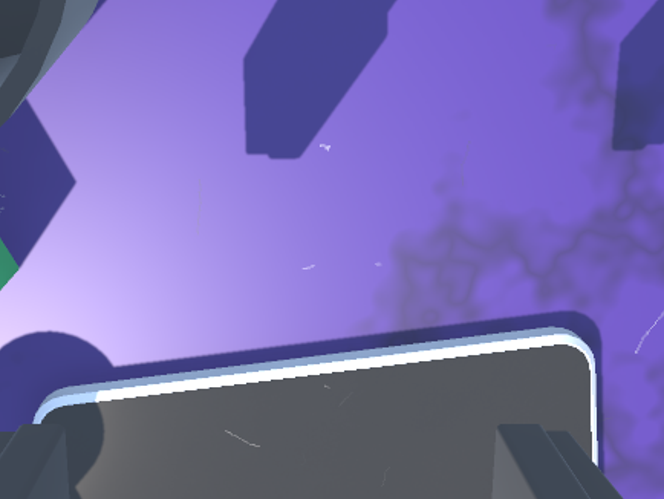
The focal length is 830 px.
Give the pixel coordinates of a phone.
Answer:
(309, 466)

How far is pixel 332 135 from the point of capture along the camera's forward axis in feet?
0.659

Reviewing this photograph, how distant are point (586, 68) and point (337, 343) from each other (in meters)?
0.092

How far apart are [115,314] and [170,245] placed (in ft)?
0.076

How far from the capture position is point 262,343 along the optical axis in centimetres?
21.5

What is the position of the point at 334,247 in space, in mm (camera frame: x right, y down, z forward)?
(0, -1, 209)

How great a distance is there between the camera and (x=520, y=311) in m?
0.219

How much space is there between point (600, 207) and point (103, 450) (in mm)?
140

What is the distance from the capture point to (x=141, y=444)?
0.692 feet

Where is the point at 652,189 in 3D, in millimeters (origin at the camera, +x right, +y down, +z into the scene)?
(80, -15, 212)

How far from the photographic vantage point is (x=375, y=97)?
19.9 cm

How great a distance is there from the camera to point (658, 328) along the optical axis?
0.223 metres

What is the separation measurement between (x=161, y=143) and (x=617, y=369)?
133 millimetres

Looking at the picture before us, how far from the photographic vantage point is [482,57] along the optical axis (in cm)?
19.9

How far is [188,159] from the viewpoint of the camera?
0.654 ft
